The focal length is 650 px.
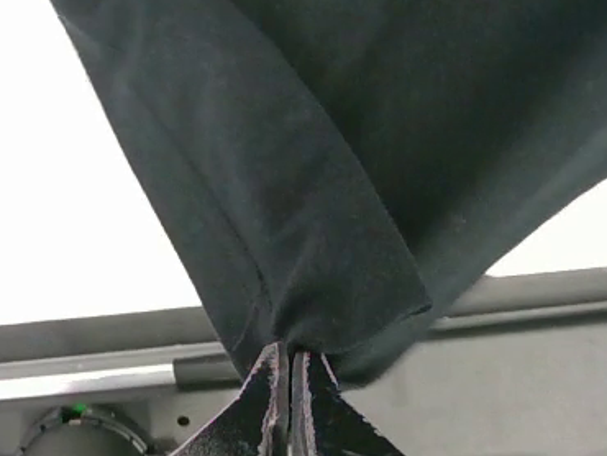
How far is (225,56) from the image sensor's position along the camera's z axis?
18.6 cm

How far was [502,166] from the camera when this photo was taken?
0.737ft

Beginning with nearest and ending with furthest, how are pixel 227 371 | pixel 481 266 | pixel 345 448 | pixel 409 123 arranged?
pixel 345 448, pixel 409 123, pixel 481 266, pixel 227 371

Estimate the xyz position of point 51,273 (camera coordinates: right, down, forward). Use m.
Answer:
(-0.115, 0.021, 0.291)

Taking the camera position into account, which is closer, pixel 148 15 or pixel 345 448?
pixel 345 448

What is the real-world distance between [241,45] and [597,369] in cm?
23.3

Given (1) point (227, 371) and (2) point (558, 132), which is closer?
(2) point (558, 132)

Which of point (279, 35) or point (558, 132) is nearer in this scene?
point (279, 35)

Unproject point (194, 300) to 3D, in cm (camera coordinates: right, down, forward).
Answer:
(-5.1, 3.4, 29.6)

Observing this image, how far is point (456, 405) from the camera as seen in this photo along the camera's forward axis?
1.018 feet

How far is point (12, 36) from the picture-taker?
10.33 inches

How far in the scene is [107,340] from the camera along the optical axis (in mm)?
301

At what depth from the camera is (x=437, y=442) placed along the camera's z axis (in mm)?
315

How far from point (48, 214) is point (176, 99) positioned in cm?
12.1

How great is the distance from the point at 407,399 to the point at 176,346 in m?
0.115

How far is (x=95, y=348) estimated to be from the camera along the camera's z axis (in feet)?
0.991

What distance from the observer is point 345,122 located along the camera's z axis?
0.688ft

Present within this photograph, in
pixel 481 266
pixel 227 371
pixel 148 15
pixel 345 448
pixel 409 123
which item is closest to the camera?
pixel 345 448

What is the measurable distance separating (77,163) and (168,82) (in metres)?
0.104

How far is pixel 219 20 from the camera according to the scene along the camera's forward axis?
185 mm

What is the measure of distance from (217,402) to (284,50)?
173 millimetres

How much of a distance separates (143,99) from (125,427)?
0.171 meters

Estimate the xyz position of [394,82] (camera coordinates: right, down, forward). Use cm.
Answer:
(2.8, -4.5, 20.4)
